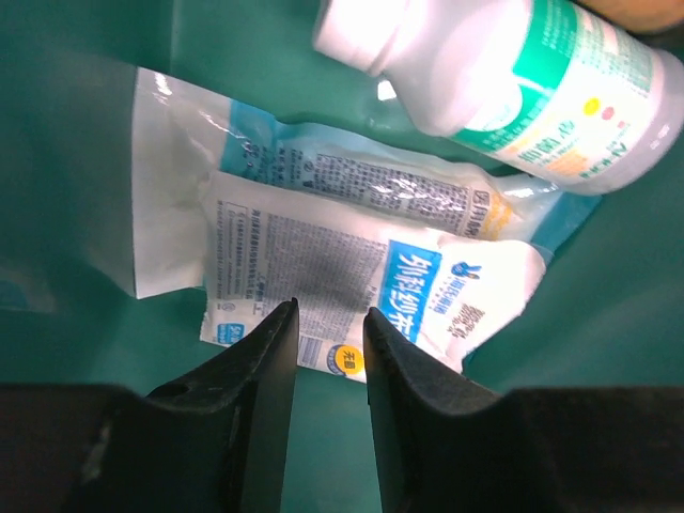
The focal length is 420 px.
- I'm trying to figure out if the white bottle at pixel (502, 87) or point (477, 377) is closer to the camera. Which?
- Pretty sure it's the white bottle at pixel (502, 87).
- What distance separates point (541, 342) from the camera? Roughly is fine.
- Its depth is about 15 centimeters.
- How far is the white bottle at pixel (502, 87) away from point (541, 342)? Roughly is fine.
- The distance is about 9 centimeters.
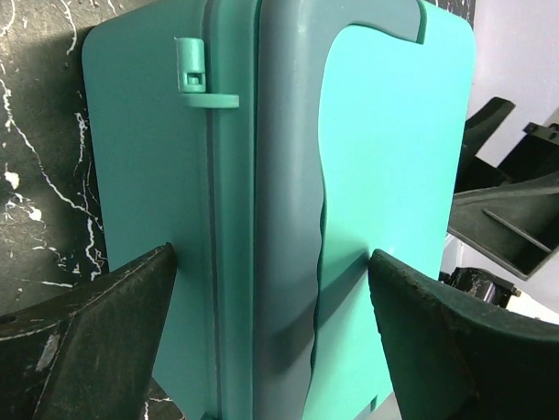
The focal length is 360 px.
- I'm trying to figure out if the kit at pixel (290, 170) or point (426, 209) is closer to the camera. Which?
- Pretty sure it's the kit at pixel (290, 170).
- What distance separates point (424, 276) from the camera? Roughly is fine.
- Its depth is about 11 centimeters.
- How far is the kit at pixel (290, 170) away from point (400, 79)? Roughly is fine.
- The distance is about 6 centimeters.
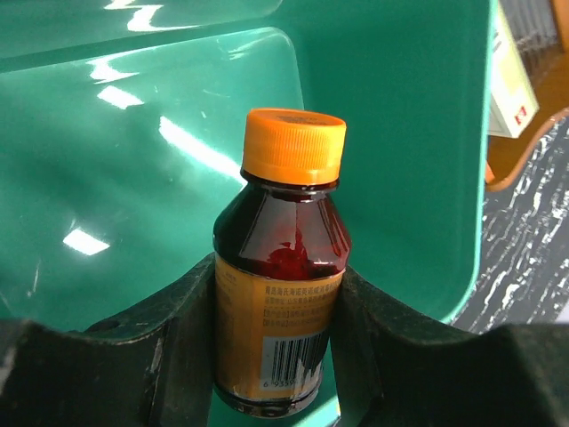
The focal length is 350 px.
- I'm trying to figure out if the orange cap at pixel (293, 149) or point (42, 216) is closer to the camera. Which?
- Pretty sure it's the orange cap at pixel (293, 149).
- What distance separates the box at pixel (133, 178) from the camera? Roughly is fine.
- Its depth is about 19 centimeters.
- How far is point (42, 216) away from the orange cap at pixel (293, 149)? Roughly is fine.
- The distance is about 15 centimeters.
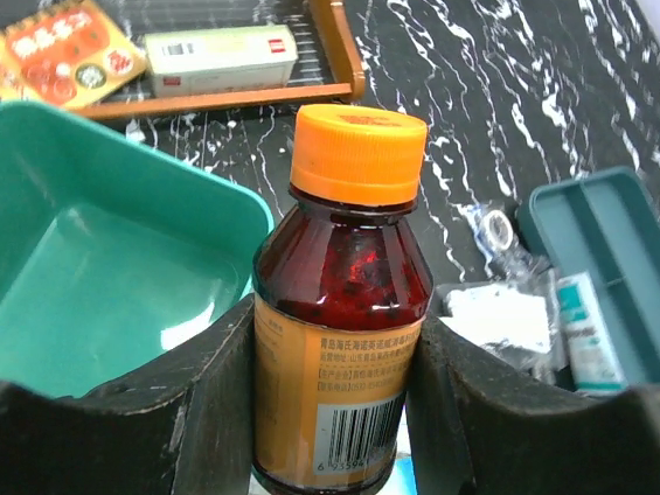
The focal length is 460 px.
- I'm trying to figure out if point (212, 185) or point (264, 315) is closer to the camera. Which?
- Pretty sure it's point (264, 315).
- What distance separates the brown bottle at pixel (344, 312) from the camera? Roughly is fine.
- Its depth is about 9 centimeters.
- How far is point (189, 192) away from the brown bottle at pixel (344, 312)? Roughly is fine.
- The distance is about 21 centimeters.
